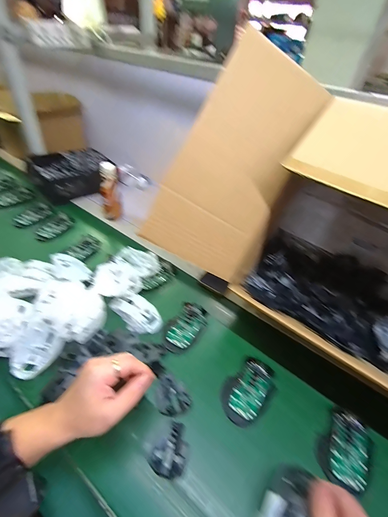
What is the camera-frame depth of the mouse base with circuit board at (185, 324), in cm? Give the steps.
Edges: (202, 307), (167, 348)
Actual size across the view: about 11.2 cm
Apparent size = sqrt((202 - 167)^2 + (348 - 307)^2) = 54 px
Focal length: about 260 px
Distance = focal length * actual size / apparent size = 260 * 11.2 / 54 = 53.9 cm
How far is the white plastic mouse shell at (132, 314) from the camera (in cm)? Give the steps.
Edges: (122, 297), (154, 333)
Actual size across the view: about 9.9 cm
Apparent size = sqrt((154 - 122)^2 + (333 - 297)^2) = 48 px
Distance = focal length * actual size / apparent size = 260 * 9.9 / 48 = 53.6 cm
